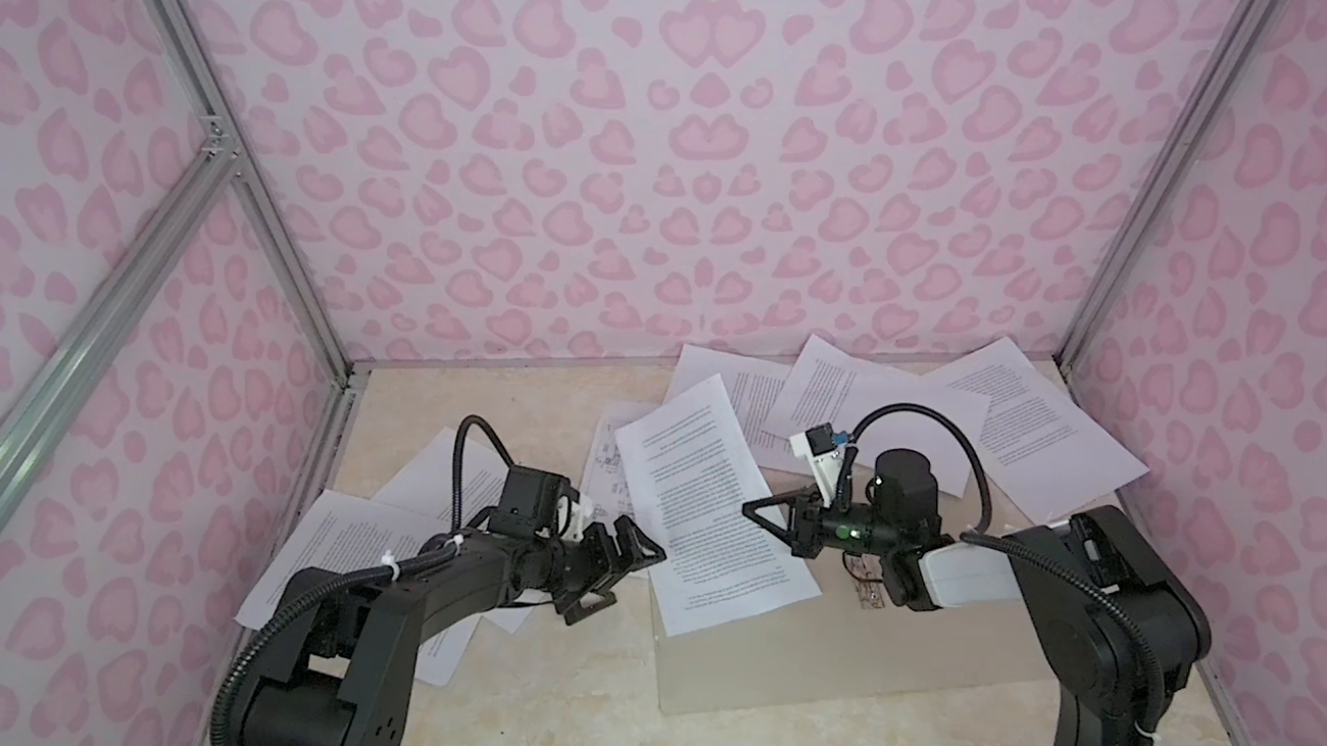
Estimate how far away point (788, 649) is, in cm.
93.4
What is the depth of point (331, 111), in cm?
95.0
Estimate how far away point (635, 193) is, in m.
1.05
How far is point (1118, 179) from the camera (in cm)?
102.5
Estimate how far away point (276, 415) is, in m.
1.10
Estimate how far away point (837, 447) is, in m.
0.88
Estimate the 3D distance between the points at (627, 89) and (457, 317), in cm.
45.7
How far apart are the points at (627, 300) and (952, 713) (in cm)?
72.2
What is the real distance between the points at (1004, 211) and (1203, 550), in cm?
51.4
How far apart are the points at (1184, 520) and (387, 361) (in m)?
1.20
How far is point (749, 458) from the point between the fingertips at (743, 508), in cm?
6.4
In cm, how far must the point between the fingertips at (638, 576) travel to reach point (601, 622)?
7.6
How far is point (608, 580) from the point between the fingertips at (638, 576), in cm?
9.9
